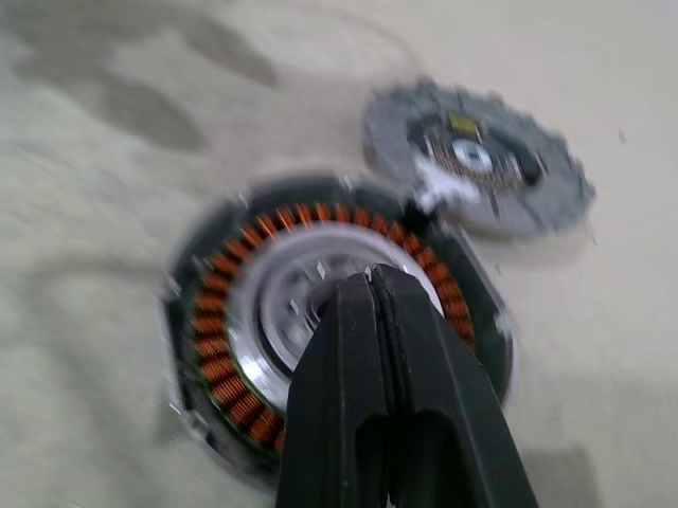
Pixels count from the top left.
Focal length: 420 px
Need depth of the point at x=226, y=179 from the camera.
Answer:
0.163 m
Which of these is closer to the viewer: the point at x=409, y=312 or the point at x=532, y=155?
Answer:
The point at x=409, y=312
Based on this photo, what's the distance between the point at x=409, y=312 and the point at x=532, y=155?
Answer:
0.132 m
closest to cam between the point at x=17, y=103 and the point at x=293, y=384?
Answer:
The point at x=293, y=384
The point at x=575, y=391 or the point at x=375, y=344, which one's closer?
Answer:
The point at x=375, y=344
